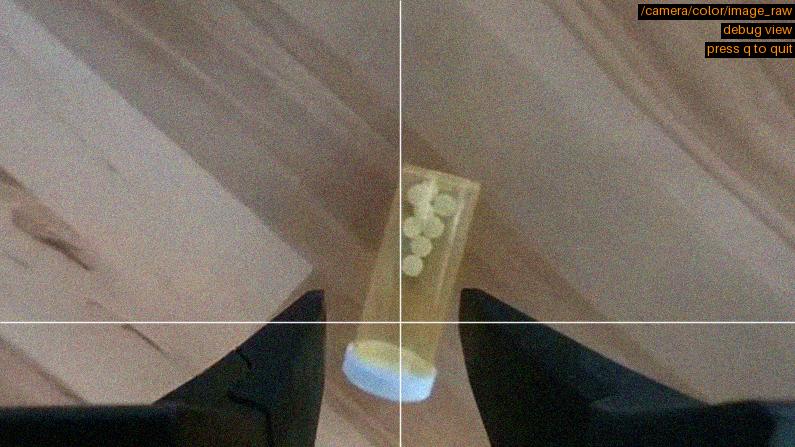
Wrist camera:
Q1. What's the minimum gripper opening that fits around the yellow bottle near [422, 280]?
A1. ~2.5 cm

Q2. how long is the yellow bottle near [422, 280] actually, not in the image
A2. ~6.8 cm

